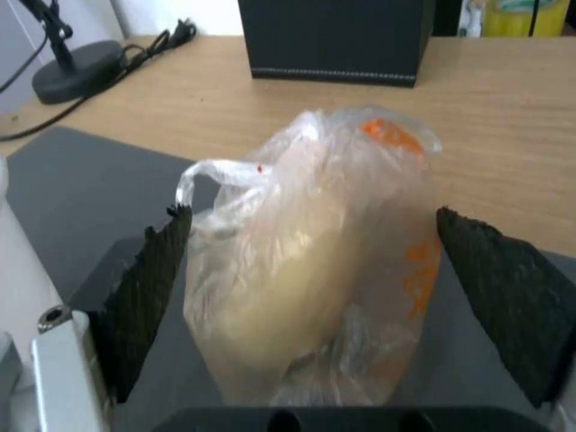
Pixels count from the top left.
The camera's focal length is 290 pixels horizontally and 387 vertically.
The distance from the camera to the spot at pixel column 144, row 407 comes out to 15.7 centimetres.
The Euclidean distance from the spot at pixel column 315, row 72 to the spot at pixel column 144, row 407 measures 29.3 centimetres.
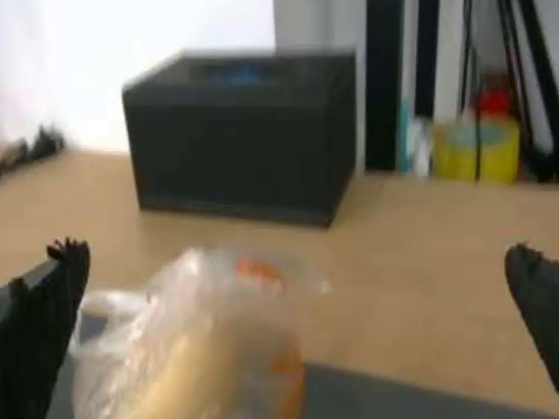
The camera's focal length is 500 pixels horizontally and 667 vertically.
The distance from the camera to the bag at pixel column 192, row 398 comes out to 21.4 centimetres.
The Euclidean distance from the spot at pixel column 294, row 229 to the bag at pixel column 192, row 398 measures 25.0 centimetres.
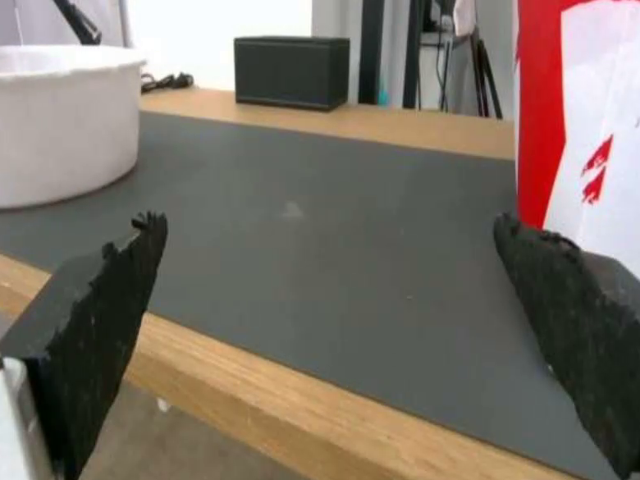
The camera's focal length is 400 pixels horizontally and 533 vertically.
The distance from the camera to the bag at pixel column 610, row 97 comes out to 18.4 centimetres.
The Euclidean distance from the bowl at pixel column 28, row 125 to the bag at pixel column 610, row 97 measures 43.4 centimetres.
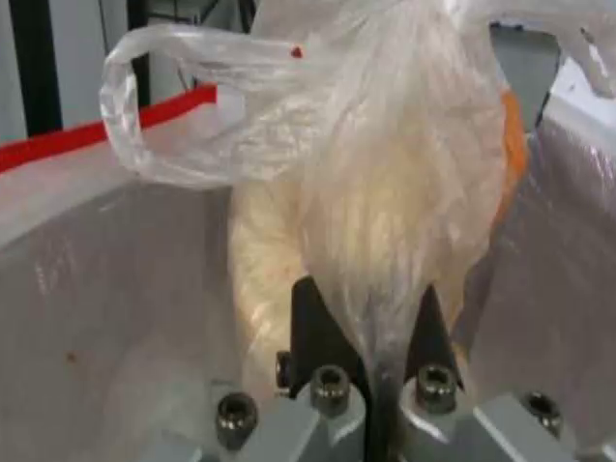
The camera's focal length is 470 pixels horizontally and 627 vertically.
The distance from the camera to the spot at pixel column 43, row 200 comes out to 18.1 centimetres.
The Euclidean distance from the spot at pixel column 1, row 231 to the spot at pixel column 8, row 49 measures 76.7 centimetres.
